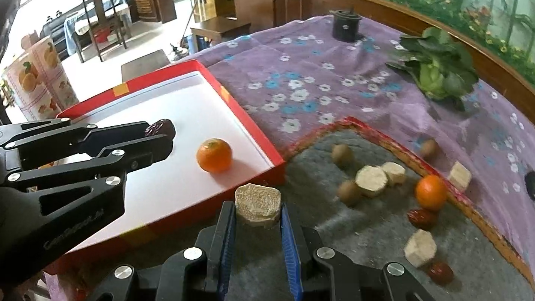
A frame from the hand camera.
Prompt: Compare the depth of the pale round chunk at pixel (256, 203) and the pale fruit chunk at pixel (371, 179). Which is farther?
Response: the pale fruit chunk

Prompt: will need to grip the pale round chunk at pixel (256, 203), how wide is it
Measure in cm.
Response: 2.3 cm

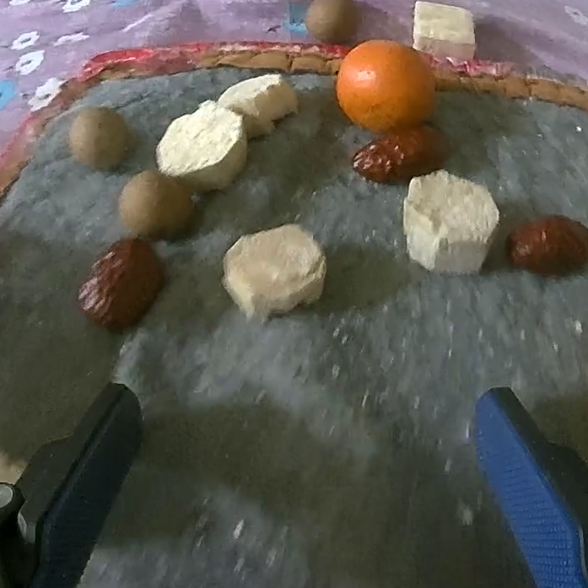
Prompt: will need to grip the beige chunk at pixel (450, 219), how wide is it
Measure in cm.
Response: 2.7 cm

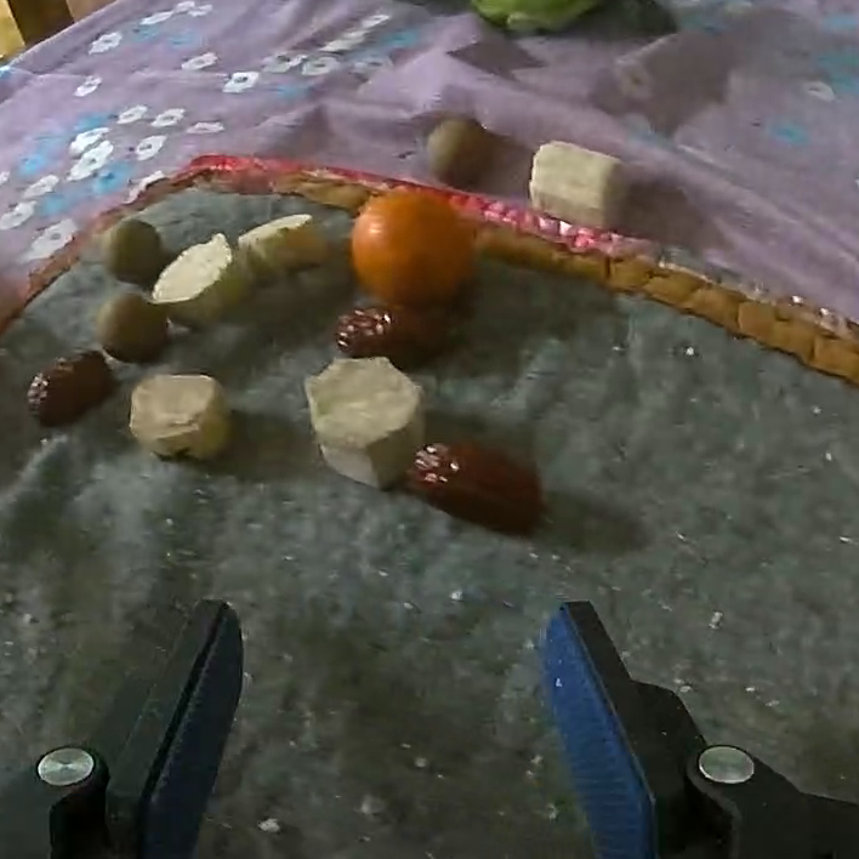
Prompt: will need to grip the pale fruit chunk at pixel (364, 410), how wide is it
Measure in cm.
Response: 2.7 cm

